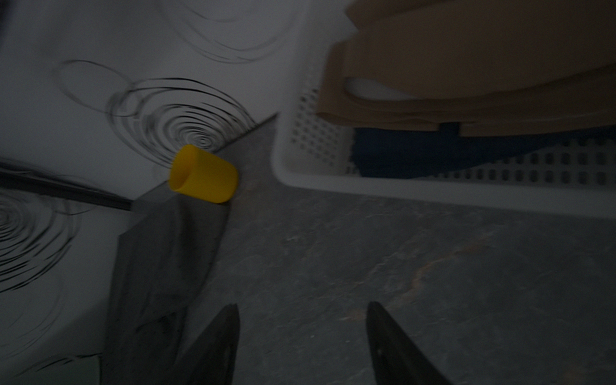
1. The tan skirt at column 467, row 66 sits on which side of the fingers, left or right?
right
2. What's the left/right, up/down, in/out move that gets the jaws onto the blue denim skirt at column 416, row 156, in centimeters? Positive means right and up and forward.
(10.6, 2.5, 13.5)
